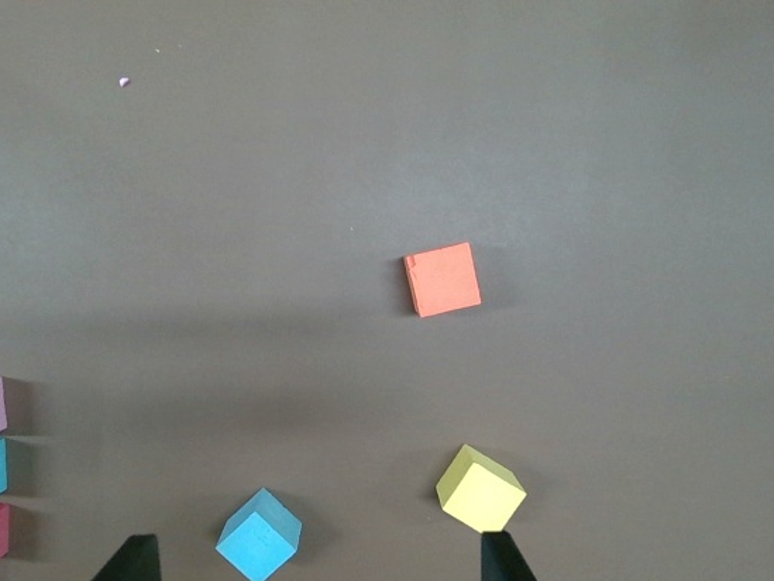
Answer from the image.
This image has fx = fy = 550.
Compute the distance along the gripper's forward axis from the finger tips to the small matte light-blue cube @ (x=260, y=536).
(A) 61.3 cm (B) 37.1 cm
Answer: (B)
From the wrist camera, does the small matte light-blue cube @ (x=260, y=536) show up left or right of the gripper?
(A) right (B) left
Answer: (B)
teleop check: sideways distance from claw to the yellow block @ (x=482, y=494)?
(A) 13.8 cm right (B) 13.8 cm left
Answer: (A)
